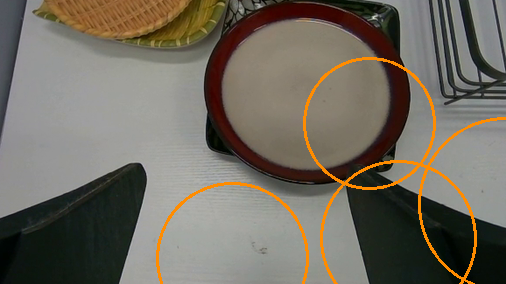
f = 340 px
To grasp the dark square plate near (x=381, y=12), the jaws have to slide right.
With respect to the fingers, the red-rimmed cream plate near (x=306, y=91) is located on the right.
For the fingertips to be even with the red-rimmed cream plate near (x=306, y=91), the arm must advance 17 cm.
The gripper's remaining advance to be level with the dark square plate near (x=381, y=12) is 26 cm.
